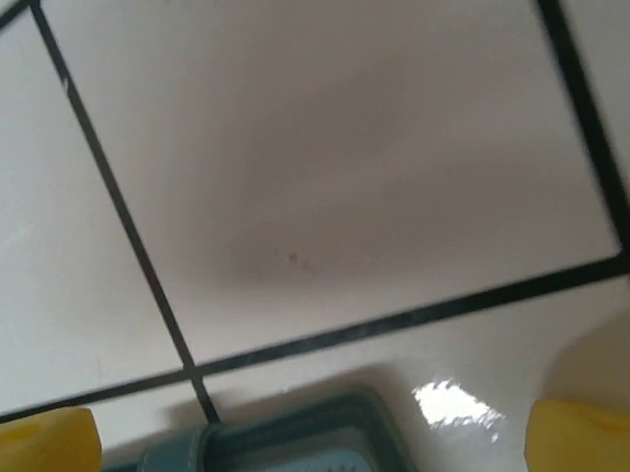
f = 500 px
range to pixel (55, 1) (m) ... 0.12
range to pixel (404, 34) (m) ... 0.09
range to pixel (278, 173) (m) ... 0.11
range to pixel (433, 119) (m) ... 0.09
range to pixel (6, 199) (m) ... 0.14
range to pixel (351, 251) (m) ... 0.10
